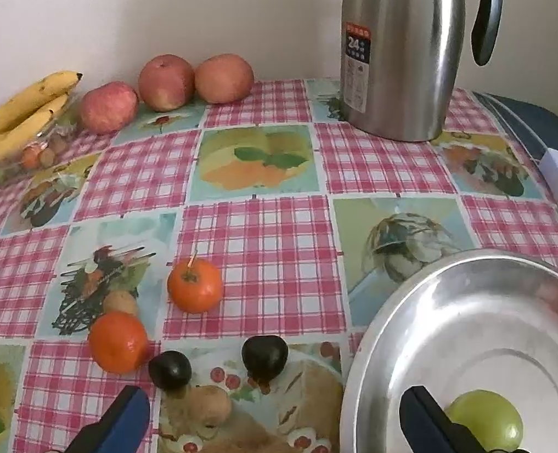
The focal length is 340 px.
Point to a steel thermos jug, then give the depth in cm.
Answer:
[400, 30], 25.8 cm

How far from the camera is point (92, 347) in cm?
17.3

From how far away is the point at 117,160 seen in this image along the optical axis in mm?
347

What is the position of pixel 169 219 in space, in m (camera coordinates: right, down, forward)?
(-0.093, -0.009, 0.279)

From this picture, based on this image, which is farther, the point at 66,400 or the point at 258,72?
the point at 258,72

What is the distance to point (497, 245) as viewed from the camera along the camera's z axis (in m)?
0.24

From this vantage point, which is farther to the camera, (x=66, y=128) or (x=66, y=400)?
(x=66, y=128)

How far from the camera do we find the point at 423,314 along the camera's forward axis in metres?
0.19

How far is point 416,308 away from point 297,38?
1.266 ft

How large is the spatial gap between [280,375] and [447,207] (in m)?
0.20

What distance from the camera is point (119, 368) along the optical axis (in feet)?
0.57

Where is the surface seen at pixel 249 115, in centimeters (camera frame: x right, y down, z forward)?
(-3.4, -13.2, 38.1)

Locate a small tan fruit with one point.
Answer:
(120, 303)

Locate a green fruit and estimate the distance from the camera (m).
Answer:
[491, 423], 0.126 m

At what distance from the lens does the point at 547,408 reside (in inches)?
5.86

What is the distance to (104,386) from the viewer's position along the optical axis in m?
0.18

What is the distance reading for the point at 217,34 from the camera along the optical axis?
40.1cm

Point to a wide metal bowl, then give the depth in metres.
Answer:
(548, 305), 0.185 metres

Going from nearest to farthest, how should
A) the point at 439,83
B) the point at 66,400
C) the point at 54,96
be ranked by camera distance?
the point at 66,400 → the point at 439,83 → the point at 54,96

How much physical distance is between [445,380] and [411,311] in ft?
0.17

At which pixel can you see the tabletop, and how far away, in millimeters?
(263,261), 242 millimeters

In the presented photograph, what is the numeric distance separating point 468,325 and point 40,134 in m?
0.49
